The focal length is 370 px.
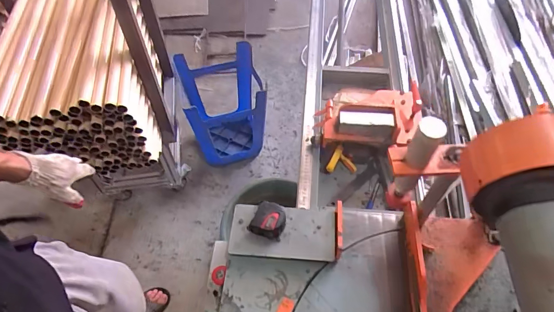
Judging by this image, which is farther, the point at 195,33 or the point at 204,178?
the point at 195,33

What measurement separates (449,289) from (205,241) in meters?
0.998

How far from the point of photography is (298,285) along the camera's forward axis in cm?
68.8

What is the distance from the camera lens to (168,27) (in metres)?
2.153

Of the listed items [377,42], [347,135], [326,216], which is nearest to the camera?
[326,216]

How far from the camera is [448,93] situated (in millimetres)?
1790

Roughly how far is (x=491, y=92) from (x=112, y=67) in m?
1.616

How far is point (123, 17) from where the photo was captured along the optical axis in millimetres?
945

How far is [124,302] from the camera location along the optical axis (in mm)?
757

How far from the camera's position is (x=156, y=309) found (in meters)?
1.302

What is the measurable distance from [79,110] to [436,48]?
1.816 meters

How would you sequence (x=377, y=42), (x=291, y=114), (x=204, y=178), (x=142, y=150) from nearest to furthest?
(x=142, y=150)
(x=204, y=178)
(x=291, y=114)
(x=377, y=42)

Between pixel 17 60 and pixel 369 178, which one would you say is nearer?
pixel 369 178

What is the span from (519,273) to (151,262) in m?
1.318

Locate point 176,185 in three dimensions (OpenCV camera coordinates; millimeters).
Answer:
(-426, 124, 1562)

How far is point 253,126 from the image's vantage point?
5.075ft

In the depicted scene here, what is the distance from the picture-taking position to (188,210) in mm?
1545

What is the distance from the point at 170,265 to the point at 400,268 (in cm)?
97.6

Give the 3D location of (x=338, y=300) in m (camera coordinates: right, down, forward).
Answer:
(0.112, 0.261, 0.668)

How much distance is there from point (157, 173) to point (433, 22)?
175.2 cm

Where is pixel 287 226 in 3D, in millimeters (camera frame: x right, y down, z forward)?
(20, 138, 724)

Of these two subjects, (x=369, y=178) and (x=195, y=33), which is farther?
(x=195, y=33)

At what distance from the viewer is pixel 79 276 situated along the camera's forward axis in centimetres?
63.6
